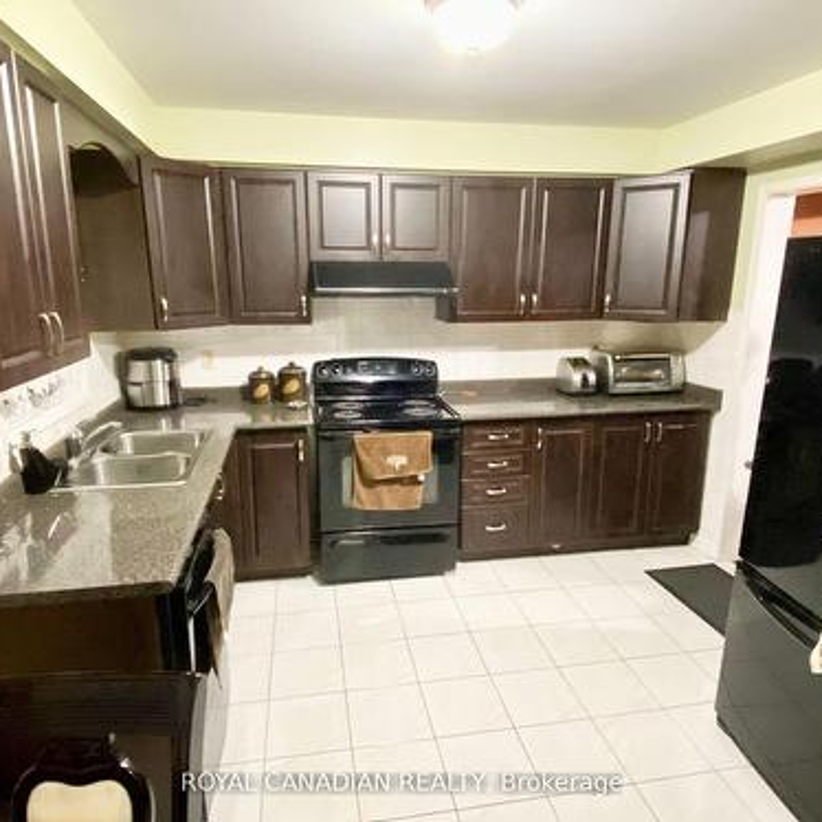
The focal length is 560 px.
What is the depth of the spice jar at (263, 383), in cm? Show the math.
Edge pixels: (261, 366), (261, 403)
Real span ≈ 20.9 cm
Span in the image = 403 - 366 = 37 px
Depth = focal length · real span / span in the image = 560 · 20.9 / 37 = 316.3 cm
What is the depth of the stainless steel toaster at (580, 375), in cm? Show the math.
Edge pixels: (554, 378), (598, 377)
Real span ≈ 26.1 cm
Span in the image = √((598 - 554)² + (378 - 377)²) = 44 px
Depth = focal length · real span / span in the image = 560 · 26.1 / 44 = 332.2 cm
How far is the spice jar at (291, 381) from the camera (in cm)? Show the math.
Edge pixels: (291, 361), (291, 406)
Real span ≈ 26.0 cm
Span in the image = 406 - 361 = 45 px
Depth = focal length · real span / span in the image = 560 · 26.0 / 45 = 323.6 cm
